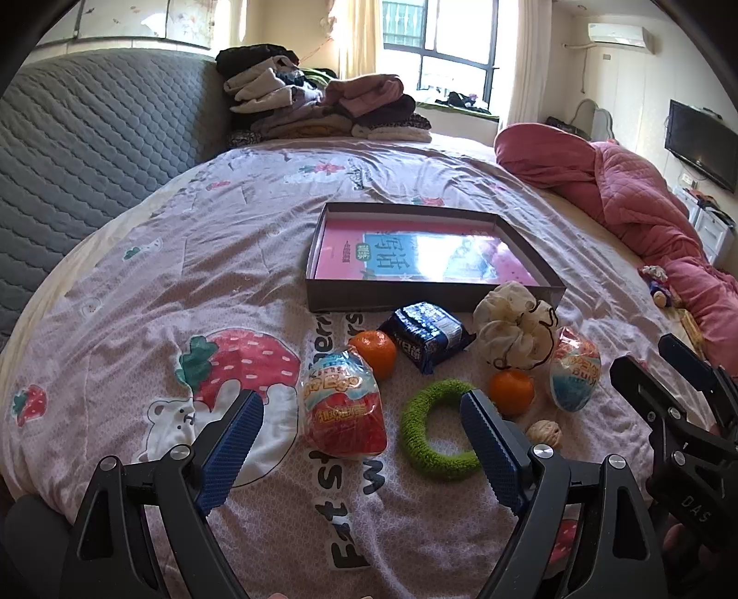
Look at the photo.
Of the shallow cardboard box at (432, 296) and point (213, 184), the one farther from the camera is point (213, 184).
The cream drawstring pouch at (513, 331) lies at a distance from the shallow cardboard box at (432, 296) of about 91 mm.
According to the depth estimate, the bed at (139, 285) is 282 mm from the camera.
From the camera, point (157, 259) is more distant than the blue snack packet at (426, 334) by 109 mm.
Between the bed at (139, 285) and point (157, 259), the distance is 65 mm.
